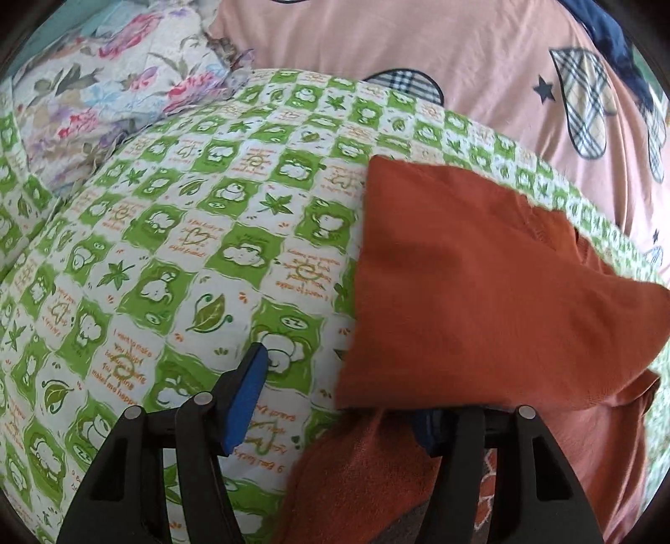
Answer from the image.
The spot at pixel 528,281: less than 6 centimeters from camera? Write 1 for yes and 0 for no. 0
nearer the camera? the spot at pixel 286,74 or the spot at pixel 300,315 spot at pixel 300,315
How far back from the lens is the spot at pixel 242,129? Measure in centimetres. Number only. 22.5
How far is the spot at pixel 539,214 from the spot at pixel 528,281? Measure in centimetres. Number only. 14.9
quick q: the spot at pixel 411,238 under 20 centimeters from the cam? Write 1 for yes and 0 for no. 1
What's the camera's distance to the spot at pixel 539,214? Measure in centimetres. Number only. 21.6
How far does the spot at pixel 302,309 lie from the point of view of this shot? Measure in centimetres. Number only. 14.2
